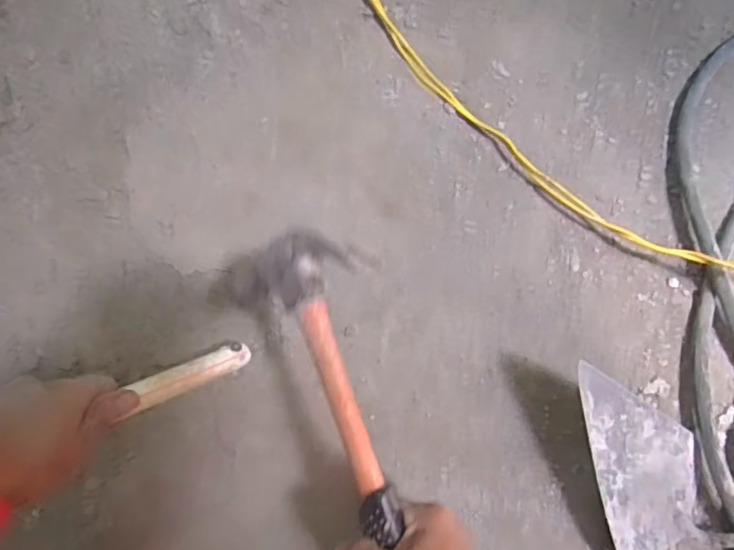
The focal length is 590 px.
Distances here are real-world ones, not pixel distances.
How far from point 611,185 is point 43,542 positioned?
581 millimetres

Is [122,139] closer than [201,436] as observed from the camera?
No

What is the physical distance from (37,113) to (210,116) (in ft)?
0.606

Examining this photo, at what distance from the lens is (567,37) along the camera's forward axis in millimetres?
614

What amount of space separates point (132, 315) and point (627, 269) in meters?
0.450

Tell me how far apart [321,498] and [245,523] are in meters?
0.065

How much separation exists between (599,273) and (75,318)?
47.8 centimetres

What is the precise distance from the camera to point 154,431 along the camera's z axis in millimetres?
510

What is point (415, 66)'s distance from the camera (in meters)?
0.607

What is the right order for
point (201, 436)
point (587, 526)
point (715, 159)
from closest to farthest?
1. point (587, 526)
2. point (201, 436)
3. point (715, 159)

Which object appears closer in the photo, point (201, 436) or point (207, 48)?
point (201, 436)

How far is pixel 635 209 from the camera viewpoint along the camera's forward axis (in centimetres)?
53.8

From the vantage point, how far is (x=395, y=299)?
1.762 feet

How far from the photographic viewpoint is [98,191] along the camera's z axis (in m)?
0.594

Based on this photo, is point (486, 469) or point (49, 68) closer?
point (486, 469)

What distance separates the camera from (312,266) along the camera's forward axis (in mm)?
376

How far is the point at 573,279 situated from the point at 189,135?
39.9 cm

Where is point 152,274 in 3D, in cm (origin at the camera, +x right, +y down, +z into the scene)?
(-19.8, -0.1, 55.9)

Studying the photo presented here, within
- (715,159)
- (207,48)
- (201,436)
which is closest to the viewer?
(201,436)

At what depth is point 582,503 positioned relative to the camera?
0.464 m

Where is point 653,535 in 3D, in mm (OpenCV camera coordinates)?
(217, 197, 435)

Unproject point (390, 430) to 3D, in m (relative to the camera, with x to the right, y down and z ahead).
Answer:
(0.021, 0.131, 0.494)

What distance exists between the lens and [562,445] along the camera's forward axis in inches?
18.87
